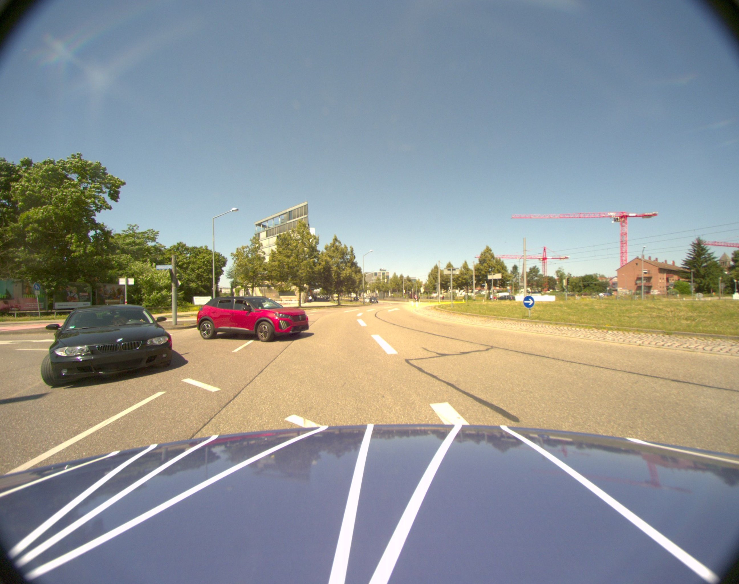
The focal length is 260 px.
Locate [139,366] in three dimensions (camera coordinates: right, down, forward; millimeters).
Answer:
(-4430, 1373, 4976)

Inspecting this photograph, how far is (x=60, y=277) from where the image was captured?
24161mm

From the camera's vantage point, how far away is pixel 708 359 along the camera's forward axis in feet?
18.3

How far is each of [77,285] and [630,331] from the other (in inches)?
1679

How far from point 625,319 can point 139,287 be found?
153ft

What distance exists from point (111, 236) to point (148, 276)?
429 inches

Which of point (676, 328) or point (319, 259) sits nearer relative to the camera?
point (676, 328)

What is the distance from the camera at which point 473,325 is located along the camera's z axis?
11.6m

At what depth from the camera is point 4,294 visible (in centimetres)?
2084

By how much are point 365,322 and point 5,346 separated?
45.7ft

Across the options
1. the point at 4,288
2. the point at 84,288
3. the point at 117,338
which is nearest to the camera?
the point at 117,338

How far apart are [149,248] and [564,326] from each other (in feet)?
192

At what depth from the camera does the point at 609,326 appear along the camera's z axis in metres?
9.10

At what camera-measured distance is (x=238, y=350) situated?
802 centimetres

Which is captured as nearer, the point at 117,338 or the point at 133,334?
the point at 117,338

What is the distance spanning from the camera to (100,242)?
2854 cm

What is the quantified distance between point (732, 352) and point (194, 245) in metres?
96.2

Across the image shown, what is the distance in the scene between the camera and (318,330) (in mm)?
11811

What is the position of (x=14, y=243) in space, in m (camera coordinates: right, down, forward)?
(-31.98, -4.64, 23.26)

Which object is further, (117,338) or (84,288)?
(84,288)

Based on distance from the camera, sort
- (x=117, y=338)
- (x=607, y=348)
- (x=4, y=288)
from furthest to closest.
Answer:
(x=4, y=288)
(x=607, y=348)
(x=117, y=338)

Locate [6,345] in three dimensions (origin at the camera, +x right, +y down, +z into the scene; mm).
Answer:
(-13698, 1895, 9768)

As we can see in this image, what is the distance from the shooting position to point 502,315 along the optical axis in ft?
45.8
